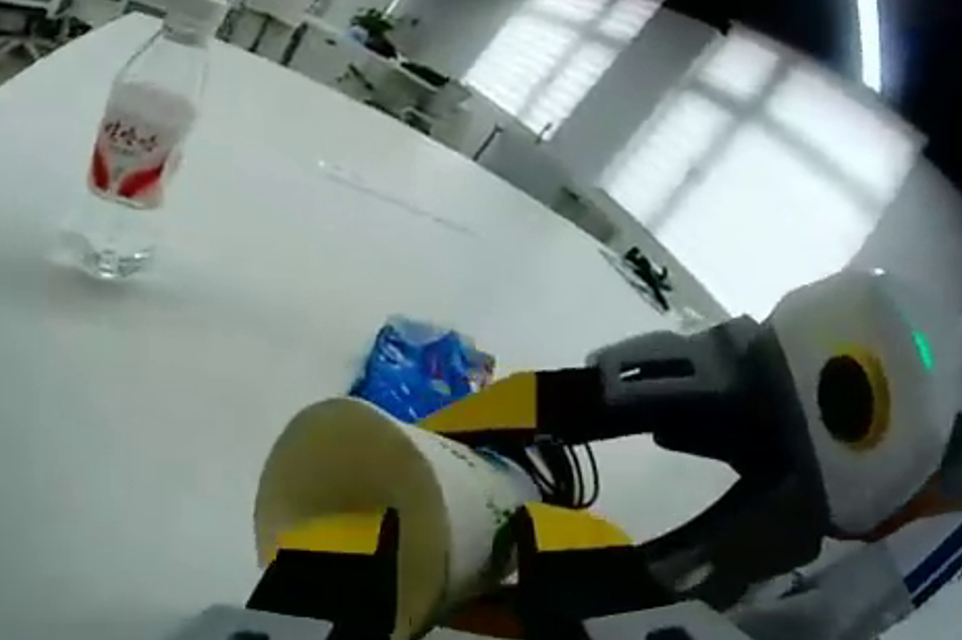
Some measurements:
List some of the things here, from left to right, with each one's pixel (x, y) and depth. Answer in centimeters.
- green potted plant: [377, 25]; 313.2 cm
- blue plastic snack package: [412, 370]; 30.4 cm

